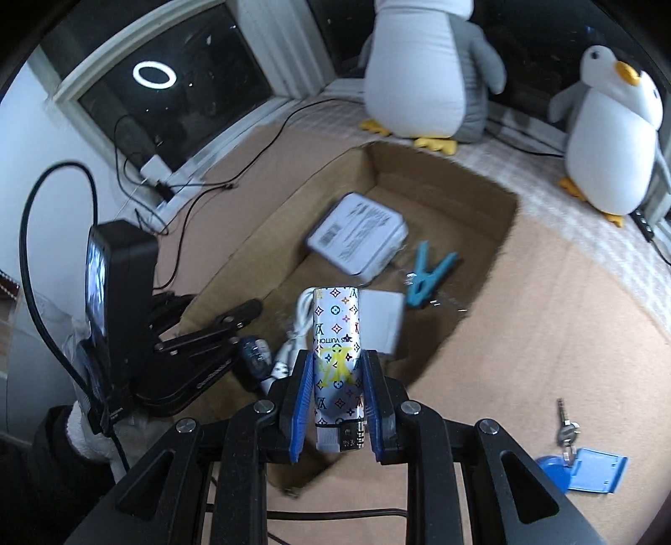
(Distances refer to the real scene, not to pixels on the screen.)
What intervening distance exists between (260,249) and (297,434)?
7.16 inches

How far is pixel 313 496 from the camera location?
6.30 inches

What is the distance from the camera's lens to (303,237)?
247 mm

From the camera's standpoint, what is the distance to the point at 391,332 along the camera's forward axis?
0.18 meters

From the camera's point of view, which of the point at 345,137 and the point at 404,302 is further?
the point at 345,137

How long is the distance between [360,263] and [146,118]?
0.52 meters

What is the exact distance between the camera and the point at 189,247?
0.34 m

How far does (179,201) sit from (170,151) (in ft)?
0.34

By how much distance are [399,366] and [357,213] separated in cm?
13.5

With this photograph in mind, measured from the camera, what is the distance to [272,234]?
0.733 feet

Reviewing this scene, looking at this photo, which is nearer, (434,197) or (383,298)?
(383,298)

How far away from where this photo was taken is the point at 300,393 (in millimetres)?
85

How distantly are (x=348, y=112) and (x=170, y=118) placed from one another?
1.206 ft

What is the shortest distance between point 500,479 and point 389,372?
146 millimetres

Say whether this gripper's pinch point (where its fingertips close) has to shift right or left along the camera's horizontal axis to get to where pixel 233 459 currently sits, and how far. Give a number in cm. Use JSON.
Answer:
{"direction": "left", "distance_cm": 2.7}

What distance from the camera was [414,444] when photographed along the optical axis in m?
0.06

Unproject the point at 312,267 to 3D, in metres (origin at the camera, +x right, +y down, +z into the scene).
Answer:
(-0.024, -0.023, 0.253)

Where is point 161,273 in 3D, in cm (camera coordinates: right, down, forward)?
(-27.6, -2.7, 33.9)

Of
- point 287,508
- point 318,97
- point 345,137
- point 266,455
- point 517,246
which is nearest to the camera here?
point 266,455

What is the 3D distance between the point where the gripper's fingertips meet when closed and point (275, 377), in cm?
8.7

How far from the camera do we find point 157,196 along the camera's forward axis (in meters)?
0.39

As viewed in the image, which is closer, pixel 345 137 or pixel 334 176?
pixel 334 176

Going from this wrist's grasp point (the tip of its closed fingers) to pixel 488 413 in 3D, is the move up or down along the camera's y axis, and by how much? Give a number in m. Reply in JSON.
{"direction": "down", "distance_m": 0.055}

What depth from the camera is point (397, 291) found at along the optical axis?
0.700 feet

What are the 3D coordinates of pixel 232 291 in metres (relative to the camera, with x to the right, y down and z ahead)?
(-0.095, 0.001, 0.221)

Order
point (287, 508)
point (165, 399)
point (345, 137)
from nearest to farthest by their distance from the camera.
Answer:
point (165, 399)
point (287, 508)
point (345, 137)

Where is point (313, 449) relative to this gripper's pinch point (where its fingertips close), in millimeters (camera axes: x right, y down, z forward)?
(-19, 86, 44)
